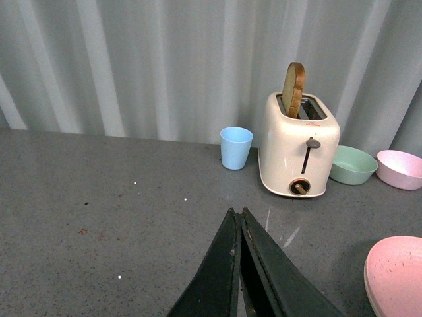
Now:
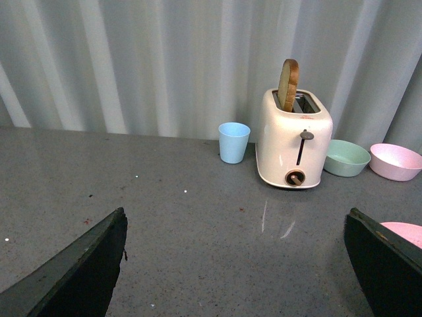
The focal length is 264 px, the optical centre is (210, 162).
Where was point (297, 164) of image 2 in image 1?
[302, 173]
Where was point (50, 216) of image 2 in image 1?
[43, 226]
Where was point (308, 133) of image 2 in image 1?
[314, 141]
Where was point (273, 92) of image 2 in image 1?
[277, 96]
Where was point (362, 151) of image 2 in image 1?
[369, 158]
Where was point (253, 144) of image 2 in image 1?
[256, 149]
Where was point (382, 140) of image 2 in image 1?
[389, 147]
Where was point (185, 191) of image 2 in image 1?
[185, 199]
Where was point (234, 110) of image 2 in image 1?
[236, 113]
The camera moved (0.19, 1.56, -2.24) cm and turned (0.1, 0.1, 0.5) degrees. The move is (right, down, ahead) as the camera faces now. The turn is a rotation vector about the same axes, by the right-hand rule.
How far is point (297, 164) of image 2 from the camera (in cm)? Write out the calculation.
In image 1: (302, 173)
Lens distortion: small
Without the rotation = (302, 173) rotated by (-0.1, -0.1, -0.5) degrees = (302, 173)
Shift in y = 173 - 164 = 9 px, too small to triangulate
Depth: about 52.4 cm
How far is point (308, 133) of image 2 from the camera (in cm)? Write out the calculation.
In image 1: (314, 141)
Lens distortion: small
Without the rotation = (314, 141) rotated by (-0.1, -0.1, -0.5) degrees = (313, 141)
Shift in y = 141 - 133 = 8 px, too small to triangulate
Depth: about 47.2 cm
